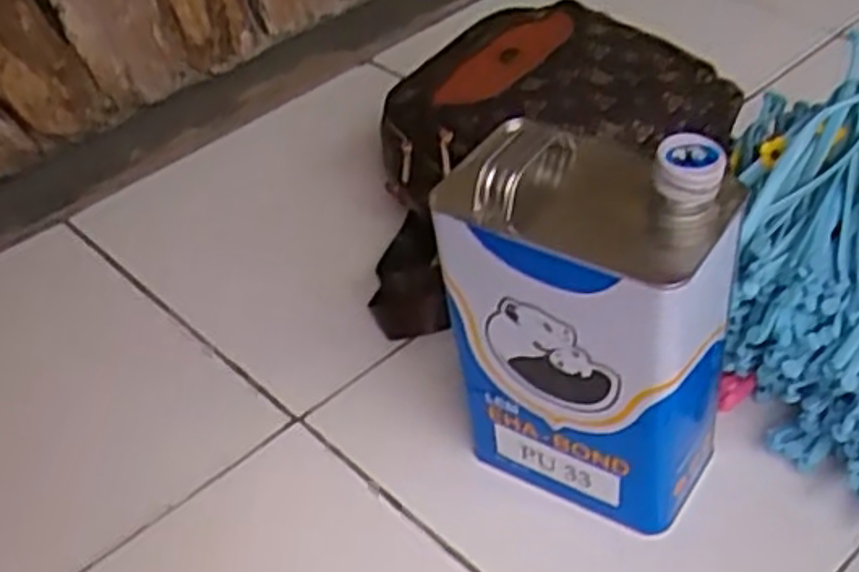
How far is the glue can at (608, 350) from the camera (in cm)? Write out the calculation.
Opposite edges: (588, 134), (588, 510)
Real span ≈ 25.3 cm
Apparent span = 510 - 134 = 376 px
Focal length ≈ 940 px
Distance = focal length * real span / apparent span = 940 * 25.3 / 376 = 63.2 cm
